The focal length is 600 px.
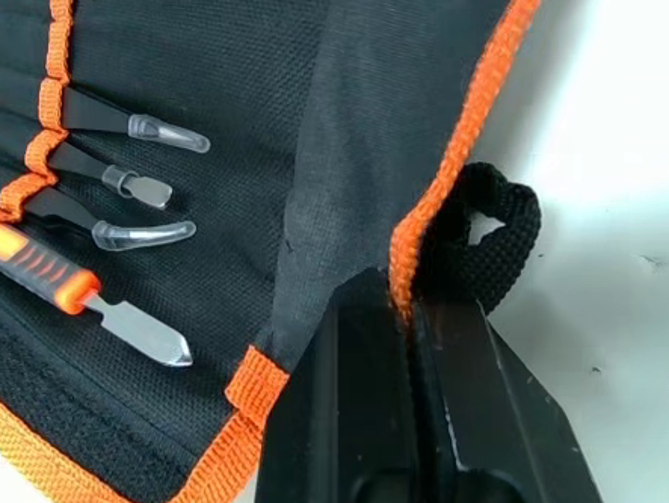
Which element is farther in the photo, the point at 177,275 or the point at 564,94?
the point at 177,275

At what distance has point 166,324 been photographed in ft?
0.440

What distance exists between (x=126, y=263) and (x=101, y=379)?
2.9 centimetres

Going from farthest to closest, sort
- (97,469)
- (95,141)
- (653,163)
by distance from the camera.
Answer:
(95,141), (97,469), (653,163)

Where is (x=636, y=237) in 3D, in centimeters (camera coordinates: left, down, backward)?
(-4.5, -0.2, -8.7)

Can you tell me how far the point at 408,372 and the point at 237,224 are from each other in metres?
0.067

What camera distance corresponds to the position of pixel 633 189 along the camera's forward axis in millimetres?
87

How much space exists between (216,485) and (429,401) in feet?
0.218

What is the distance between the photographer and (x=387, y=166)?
0.322 feet

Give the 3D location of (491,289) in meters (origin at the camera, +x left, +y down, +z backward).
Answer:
(-0.024, 0.006, -0.093)

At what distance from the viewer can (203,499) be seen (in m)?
0.115

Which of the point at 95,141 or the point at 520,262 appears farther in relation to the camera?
the point at 95,141

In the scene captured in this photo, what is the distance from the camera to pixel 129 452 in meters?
0.122

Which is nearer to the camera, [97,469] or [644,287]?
[644,287]

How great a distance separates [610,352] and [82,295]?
0.109m

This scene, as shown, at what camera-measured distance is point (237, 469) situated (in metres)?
0.115

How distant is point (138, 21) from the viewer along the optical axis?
5.54 inches

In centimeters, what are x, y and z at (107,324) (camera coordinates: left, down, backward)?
(5.0, 1.6, -13.2)

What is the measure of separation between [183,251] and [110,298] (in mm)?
21

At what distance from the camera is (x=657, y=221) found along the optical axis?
3.38 inches

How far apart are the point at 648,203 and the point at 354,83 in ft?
0.165

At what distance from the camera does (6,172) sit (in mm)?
166

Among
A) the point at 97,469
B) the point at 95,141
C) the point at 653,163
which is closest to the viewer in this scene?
the point at 653,163
